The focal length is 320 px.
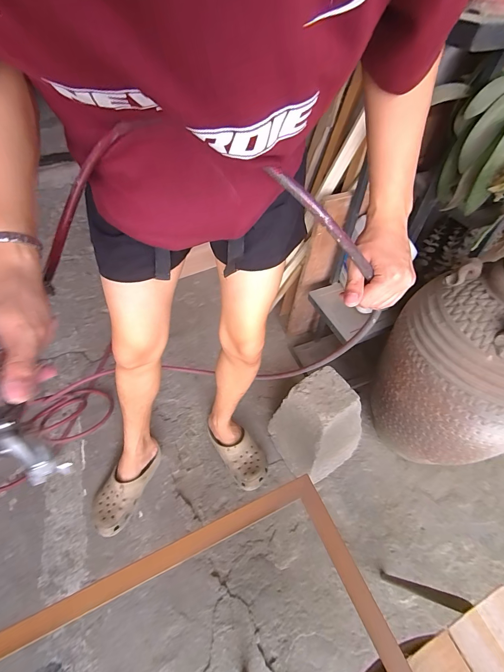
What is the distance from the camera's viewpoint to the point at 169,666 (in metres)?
0.707

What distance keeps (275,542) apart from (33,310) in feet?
2.773

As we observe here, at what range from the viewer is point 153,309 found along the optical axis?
60.2cm

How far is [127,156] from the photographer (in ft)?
1.360

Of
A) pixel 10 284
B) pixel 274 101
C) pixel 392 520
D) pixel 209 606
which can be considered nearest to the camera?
pixel 274 101

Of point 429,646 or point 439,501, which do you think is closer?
point 429,646

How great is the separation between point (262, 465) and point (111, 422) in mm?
494

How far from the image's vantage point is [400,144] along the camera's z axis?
0.358m

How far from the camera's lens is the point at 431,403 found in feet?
2.203

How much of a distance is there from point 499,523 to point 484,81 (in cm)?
105.2

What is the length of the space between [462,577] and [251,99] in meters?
1.119

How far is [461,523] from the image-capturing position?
88.5 centimetres

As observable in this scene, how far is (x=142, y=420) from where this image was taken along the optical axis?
2.723 ft

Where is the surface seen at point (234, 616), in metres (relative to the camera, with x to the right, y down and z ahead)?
(-0.041, 0.660, 0.760)

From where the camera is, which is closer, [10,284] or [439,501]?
[10,284]

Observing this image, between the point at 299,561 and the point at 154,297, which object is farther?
the point at 299,561

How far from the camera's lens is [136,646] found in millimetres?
726

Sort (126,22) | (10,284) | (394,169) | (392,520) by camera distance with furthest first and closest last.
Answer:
1. (392,520)
2. (394,169)
3. (10,284)
4. (126,22)

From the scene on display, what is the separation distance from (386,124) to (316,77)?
161mm

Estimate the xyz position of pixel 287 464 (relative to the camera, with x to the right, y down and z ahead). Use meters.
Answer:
(0.105, 0.380, 0.956)

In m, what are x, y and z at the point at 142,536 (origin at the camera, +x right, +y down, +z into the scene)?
(-0.289, 0.529, 0.850)

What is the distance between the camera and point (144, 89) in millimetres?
208

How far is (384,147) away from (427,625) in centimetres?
101.0
